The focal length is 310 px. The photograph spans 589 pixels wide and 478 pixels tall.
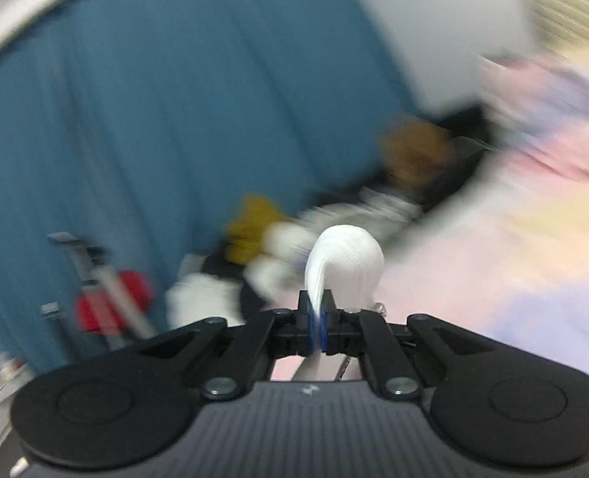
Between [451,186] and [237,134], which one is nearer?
[451,186]

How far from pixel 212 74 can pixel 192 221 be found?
729 millimetres

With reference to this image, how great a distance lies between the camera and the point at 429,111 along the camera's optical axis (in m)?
1.477

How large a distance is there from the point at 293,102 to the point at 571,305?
1.422 meters

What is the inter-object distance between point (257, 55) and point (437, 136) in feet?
3.146

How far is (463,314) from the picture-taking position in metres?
0.322

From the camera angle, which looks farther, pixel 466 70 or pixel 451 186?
pixel 466 70

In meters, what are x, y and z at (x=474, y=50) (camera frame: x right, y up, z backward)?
(0.800, 0.852, -1.033)

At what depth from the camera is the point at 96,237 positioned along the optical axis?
1307 millimetres

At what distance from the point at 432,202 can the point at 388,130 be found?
0.795 meters

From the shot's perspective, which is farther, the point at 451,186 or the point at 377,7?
the point at 377,7

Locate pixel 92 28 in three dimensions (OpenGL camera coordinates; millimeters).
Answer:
(-1174, 1164, -1161)

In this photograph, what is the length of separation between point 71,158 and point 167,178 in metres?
0.575

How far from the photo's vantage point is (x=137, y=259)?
1.352 metres

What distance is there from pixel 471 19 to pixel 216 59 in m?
1.232

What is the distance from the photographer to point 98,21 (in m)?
1.164

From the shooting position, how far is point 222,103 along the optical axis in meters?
1.365

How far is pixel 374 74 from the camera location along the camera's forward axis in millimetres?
1435

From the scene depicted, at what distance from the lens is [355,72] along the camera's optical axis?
1.422 m

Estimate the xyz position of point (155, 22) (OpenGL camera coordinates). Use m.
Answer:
(-0.776, 1.153, -1.246)

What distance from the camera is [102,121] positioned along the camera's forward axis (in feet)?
4.156
